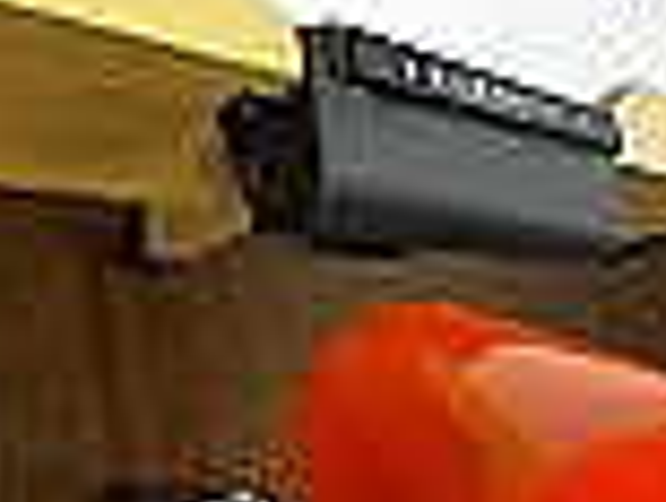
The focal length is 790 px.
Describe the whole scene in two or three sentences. This is a blurry close-up with a dark grey, blocky object near the top, set between yellowish parts. A glossy, rounded orange-red object fills the lower right. Behind them is a brown surface that looks like wood, with a white area at the top.
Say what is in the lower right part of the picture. It is a shiny, rounded orange-red object that is only partly in view.
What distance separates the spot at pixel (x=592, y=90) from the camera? 57.4 centimeters
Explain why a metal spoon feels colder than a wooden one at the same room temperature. Metal conducts heat away from your hand faster than wood does.
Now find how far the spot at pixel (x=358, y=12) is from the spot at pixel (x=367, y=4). 1.3 centimeters
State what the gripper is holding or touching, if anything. Nothing that can be clearly made out
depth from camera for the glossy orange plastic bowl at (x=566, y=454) 13.4 centimeters
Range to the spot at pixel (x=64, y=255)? 99.5 centimeters
